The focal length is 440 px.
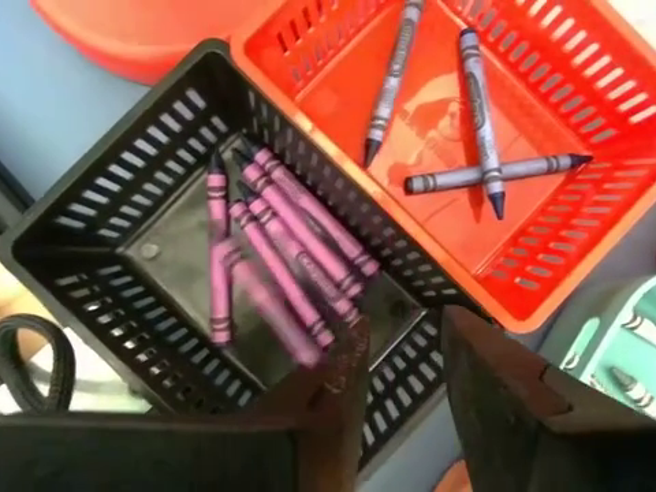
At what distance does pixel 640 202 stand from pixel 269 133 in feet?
0.49

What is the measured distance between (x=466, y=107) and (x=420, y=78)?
2.7 centimetres

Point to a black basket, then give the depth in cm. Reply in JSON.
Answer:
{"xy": [118, 217], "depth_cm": 20.2}

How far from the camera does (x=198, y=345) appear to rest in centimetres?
21.0

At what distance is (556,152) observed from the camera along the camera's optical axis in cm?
21.5

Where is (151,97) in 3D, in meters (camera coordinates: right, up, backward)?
(-0.064, 0.054, -0.165)

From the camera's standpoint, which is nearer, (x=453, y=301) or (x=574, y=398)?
(x=574, y=398)

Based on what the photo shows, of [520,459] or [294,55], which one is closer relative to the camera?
[520,459]

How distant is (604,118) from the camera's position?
19.5 centimetres

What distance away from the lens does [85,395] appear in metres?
0.22

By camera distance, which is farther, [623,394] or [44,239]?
[623,394]

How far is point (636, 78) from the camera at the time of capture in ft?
0.56

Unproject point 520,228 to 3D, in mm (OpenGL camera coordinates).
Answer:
(95, 8, -214)

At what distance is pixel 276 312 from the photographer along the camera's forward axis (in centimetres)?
21.2

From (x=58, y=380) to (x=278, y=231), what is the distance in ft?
0.38

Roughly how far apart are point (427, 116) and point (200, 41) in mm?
108

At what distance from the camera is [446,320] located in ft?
0.32

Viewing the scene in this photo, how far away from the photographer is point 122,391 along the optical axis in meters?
0.22
